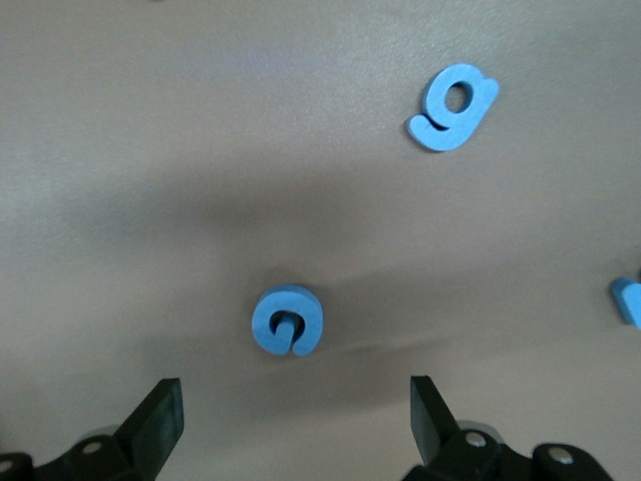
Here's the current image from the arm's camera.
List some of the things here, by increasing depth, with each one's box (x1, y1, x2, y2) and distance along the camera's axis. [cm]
blue plastic piece: [407, 63, 500, 151], 15.3 cm
blue plastic piece: [252, 285, 324, 356], 17.8 cm

